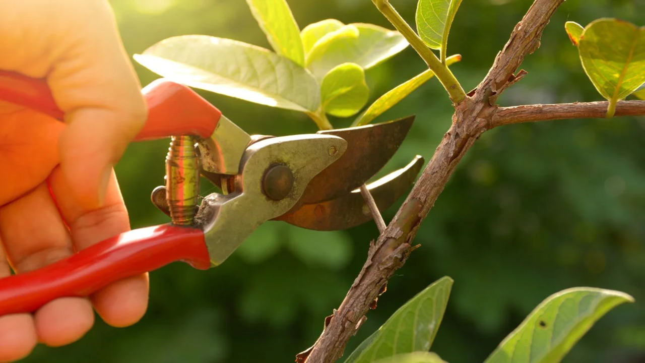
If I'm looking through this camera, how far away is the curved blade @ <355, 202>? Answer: approximately 33.5 centimetres
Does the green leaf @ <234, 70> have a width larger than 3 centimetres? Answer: no
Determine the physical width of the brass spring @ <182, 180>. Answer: approximately 1.1 centimetres
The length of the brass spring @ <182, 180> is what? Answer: approximately 2.9 centimetres
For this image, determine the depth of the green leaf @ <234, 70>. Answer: approximately 31.1 centimetres
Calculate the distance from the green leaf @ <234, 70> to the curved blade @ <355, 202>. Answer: approximately 6.6 centimetres
